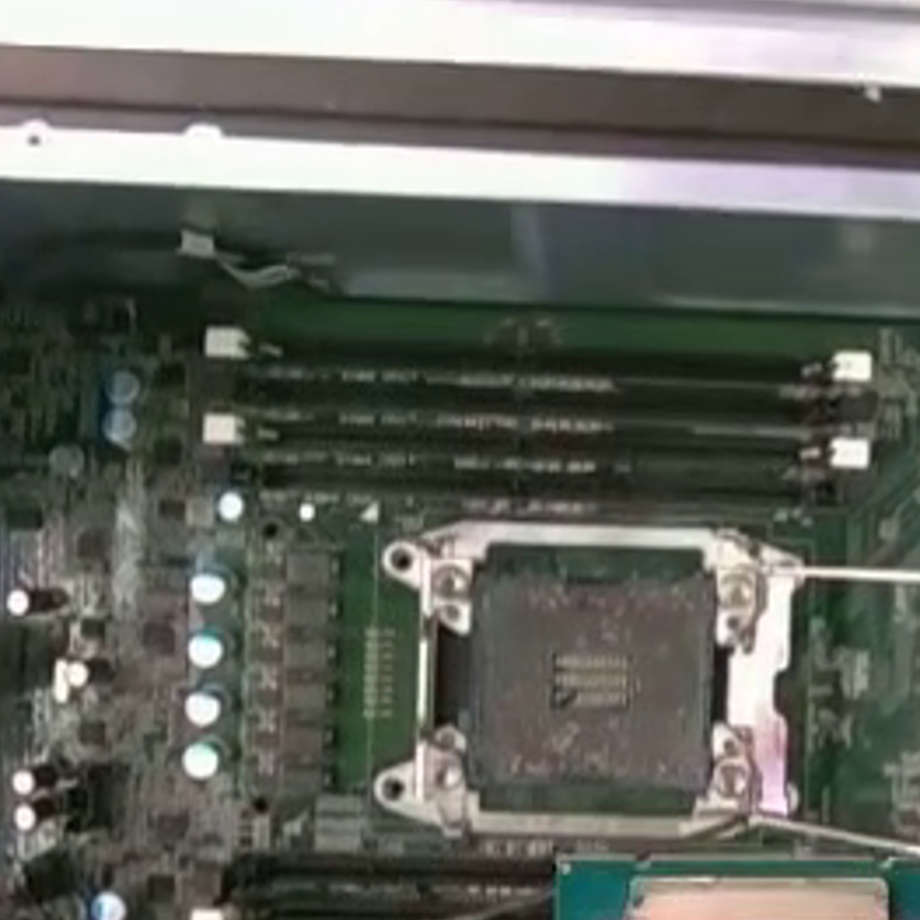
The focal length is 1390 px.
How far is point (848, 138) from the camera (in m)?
0.197
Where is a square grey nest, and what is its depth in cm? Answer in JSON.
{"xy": [589, 673], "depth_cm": 34.0}
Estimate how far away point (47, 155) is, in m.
0.190
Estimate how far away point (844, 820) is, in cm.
34.5
